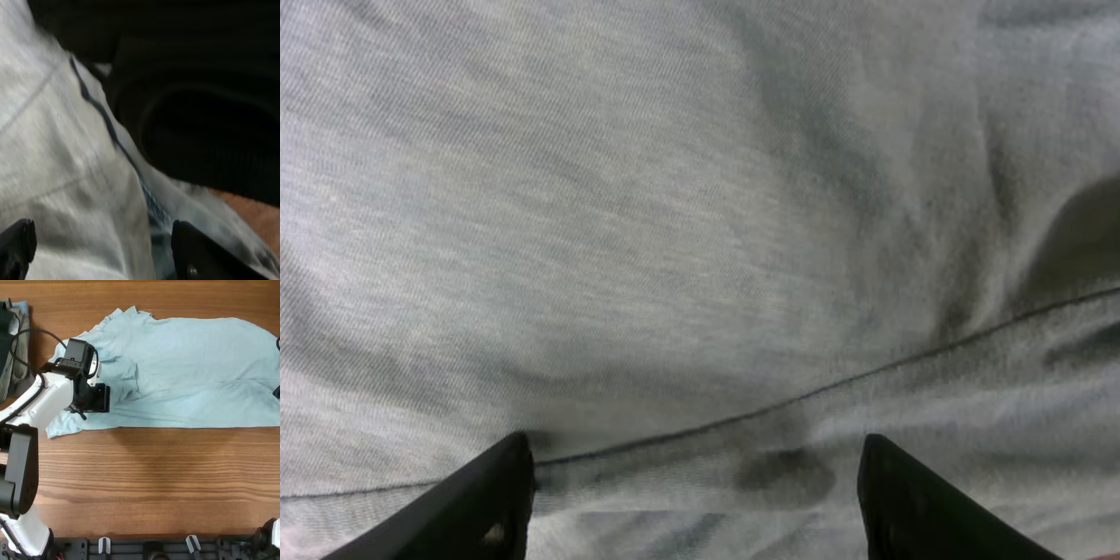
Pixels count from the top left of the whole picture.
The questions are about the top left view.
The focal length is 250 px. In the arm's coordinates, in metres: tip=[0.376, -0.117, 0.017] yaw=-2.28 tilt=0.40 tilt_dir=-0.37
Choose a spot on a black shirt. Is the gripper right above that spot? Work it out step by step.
Black shirt: pixel (246, 101)
Going straight down, the gripper lands at: (110, 210)
Gap right in the image ~ 0.054 m
Gap up in the image ~ 0.049 m
Image right, in the arm's axes = (cos(yaw), sin(yaw)) = (cos(-2.28), sin(-2.28)) = (-0.651, -0.759)
Image up, in the arm's axes = (-sin(yaw), cos(yaw)) = (0.759, -0.651)
Move = gap right * image right + gap up * image up = 0.054 * (-0.651, -0.759) + 0.049 * (0.759, -0.651) = (0.002, -0.073) m
New position = tip + move = (0.376, -0.117) + (0.002, -0.073) = (0.378, -0.190) m
Length of the move = sqrt(0.002**2 + (-0.073)**2) = 0.073 m
Lined up (within 0.02 m)? 0.073 >= 0.02, so no
